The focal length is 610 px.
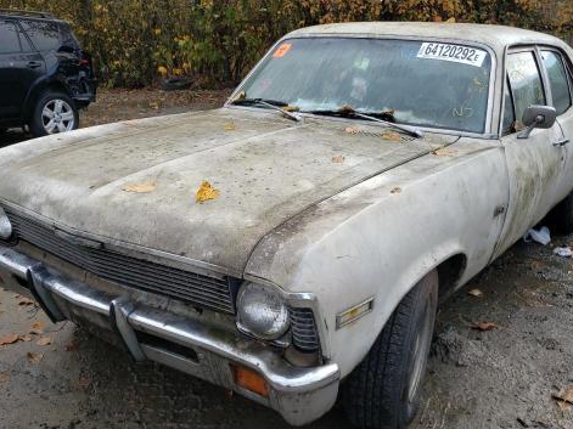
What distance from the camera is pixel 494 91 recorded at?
11.1 feet

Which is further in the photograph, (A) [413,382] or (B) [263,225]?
(A) [413,382]

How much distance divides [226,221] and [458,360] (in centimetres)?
178

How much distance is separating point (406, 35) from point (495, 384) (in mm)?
2058

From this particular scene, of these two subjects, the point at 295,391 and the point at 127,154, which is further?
the point at 127,154

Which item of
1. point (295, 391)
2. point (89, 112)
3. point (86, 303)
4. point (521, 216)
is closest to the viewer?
point (295, 391)

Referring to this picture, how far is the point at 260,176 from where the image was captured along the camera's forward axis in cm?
262

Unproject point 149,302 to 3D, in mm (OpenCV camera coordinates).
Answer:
(-539, 343, 2366)

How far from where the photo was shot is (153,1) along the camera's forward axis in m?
13.6

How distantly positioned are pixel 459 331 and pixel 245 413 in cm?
148

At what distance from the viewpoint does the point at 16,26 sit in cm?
835

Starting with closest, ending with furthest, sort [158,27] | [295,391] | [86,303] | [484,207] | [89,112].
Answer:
1. [295,391]
2. [86,303]
3. [484,207]
4. [89,112]
5. [158,27]

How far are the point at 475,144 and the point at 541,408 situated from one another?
4.37 ft

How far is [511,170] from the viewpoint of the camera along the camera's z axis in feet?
10.6

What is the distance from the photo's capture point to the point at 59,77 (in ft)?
28.3

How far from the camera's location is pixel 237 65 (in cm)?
1379

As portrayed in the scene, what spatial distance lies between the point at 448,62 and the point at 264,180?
156 centimetres

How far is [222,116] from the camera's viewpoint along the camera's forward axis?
3.87 metres

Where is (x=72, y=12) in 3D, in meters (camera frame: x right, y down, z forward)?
(-5.12, -4.82, 14.60)

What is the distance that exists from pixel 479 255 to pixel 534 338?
0.85 metres

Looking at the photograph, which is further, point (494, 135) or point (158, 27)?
point (158, 27)

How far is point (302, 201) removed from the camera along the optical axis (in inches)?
93.0

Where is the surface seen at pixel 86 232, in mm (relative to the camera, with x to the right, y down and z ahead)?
(-784, 72, 2372)
